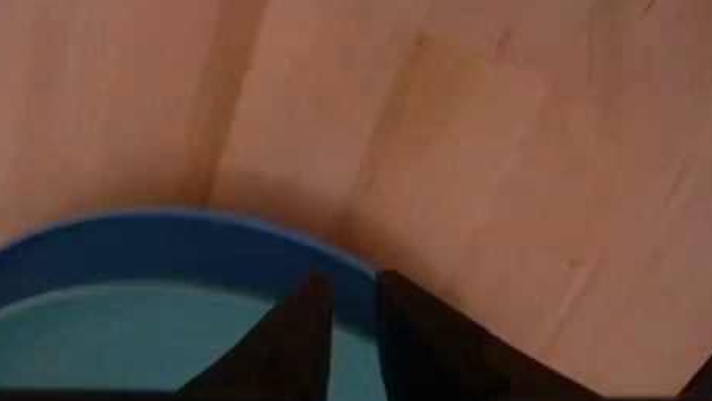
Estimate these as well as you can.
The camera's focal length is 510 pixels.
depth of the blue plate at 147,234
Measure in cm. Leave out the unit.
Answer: 15.9
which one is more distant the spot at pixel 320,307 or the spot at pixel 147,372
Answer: spot at pixel 147,372
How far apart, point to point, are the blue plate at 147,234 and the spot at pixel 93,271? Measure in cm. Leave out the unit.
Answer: 2.7
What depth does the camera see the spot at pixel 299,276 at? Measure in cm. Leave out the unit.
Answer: 16.2
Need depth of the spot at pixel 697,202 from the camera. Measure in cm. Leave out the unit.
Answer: 17.2
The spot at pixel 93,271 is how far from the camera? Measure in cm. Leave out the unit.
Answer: 16.5
